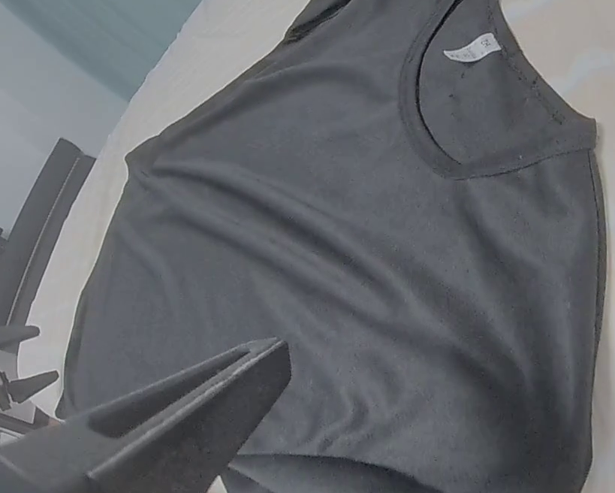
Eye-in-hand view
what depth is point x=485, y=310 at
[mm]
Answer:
137 mm, roughly.
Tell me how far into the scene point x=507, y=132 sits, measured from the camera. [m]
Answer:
The depth is 0.16 m.
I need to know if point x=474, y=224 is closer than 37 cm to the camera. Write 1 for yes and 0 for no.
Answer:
1
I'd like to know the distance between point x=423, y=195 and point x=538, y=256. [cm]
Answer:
Around 7 cm.
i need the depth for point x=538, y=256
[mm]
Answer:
Close to 128 mm.
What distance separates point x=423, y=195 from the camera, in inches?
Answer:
It's about 7 in away.
